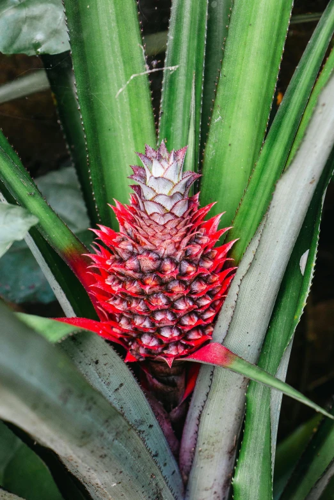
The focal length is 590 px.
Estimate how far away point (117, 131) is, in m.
0.490
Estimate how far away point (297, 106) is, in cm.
40.0
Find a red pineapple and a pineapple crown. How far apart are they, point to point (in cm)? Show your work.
Red pineapple: at (161, 264), depth ≈ 41.7 cm
Pineapple crown: at (162, 182), depth ≈ 41.5 cm
Gap across the image ≈ 5.8 cm
Depth gap = 41.7 − 41.5 = 0.2 cm
Straight-line distance = √(gap across the image² + depth gap²) = √(5.8² + 0.2²) = 5.8 cm
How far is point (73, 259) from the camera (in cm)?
44.5
